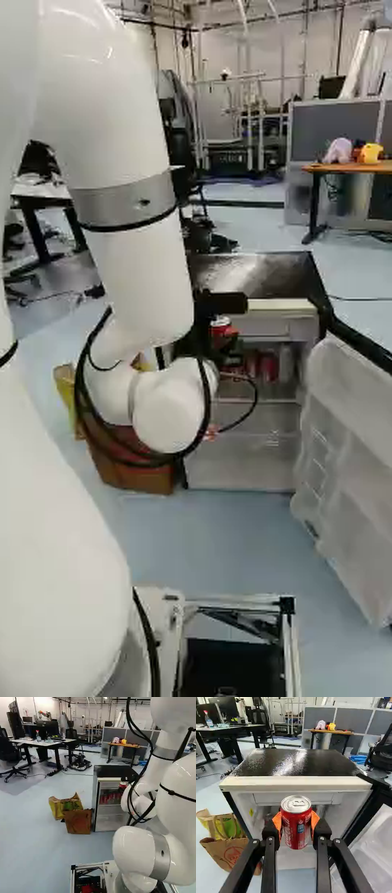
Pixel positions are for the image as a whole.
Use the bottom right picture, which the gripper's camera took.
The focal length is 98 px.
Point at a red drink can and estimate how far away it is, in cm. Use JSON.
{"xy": [296, 830], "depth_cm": 17.6}
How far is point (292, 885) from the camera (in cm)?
72.0
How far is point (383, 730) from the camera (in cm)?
233.6
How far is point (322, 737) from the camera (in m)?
2.842
